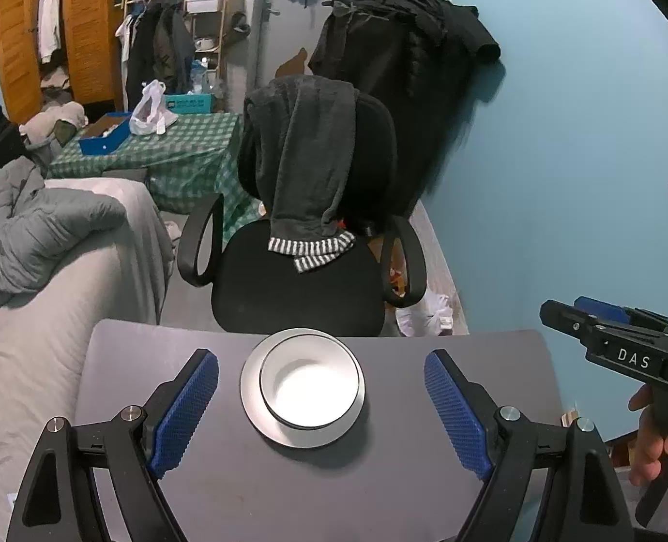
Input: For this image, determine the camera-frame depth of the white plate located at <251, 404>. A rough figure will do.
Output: Approx. 358 mm.
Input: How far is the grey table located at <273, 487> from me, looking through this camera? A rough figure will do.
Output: Approx. 328 mm.
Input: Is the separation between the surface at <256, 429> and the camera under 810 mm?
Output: Yep.
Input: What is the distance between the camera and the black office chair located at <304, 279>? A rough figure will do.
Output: Approx. 812 mm.
